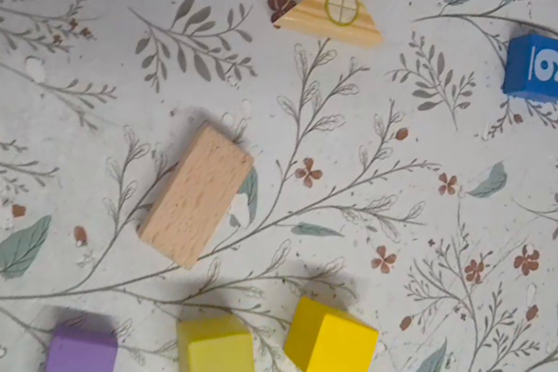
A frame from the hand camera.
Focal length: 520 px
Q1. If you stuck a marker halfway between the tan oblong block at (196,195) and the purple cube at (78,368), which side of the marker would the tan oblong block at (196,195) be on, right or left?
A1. right

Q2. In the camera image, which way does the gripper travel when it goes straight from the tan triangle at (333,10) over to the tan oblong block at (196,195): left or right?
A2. left

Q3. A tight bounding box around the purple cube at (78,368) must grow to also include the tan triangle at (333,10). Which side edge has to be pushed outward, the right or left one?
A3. right

